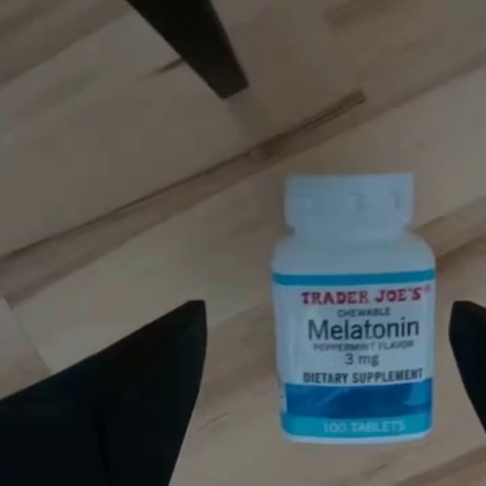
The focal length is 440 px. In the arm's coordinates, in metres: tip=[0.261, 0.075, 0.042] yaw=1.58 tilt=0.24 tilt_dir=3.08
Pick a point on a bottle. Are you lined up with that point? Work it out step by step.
Bottle: pixel (354, 274)
Going straight down, the gripper lands at: (331, 309)
Offset right in the image ≈ 0.006 m
Offset up in the image ≈ 0.010 m
Image right, in the arm's axes = (cos(yaw), sin(yaw)) = (cos(1.58), sin(1.58)) = (-0.009, 1.000)
Image up, in the arm's axes = (-sin(yaw), cos(yaw)) = (-1.000, -0.009)
Move = offset right × image right + offset up × image up = 0.006 × (-0.009, 1.000) + 0.010 × (-1.000, -0.009) = (-0.010, 0.006) m
Goal = tip + move = (0.261, 0.075) + (-0.010, 0.006) = (0.251, 0.081) m
Distance to move = √((-0.010)² + 0.006²) = 0.012 m
Lined up (within 0.02 m)? 0.012 < 0.02, so yes
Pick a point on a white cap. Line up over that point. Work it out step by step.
White cap: pixel (330, 201)
Going straight down, the gripper lands at: (331, 309)
Offset right in the image ≈ -0.001 m
Offset up in the image ≈ 0.030 m
Image right, in the arm's axes = (cos(yaw), sin(yaw)) = (cos(1.58), sin(1.58)) = (-0.009, 1.000)
Image up, in the arm's axes = (-sin(yaw), cos(yaw)) = (-1.000, -0.009)
Move = offset right × image right + offset up × image up = -0.001 × (-0.009, 1.000) + 0.030 × (-1.000, -0.009) = (-0.030, -0.001) m
Goal = tip + move = (0.261, 0.075) + (-0.030, -0.001) = (0.231, 0.074) m
Distance to move = √((-0.030)² + (-0.001)²) = 0.030 m
Lined up already (within 0.02 m)? 0.030 ≥ 0.02, so no
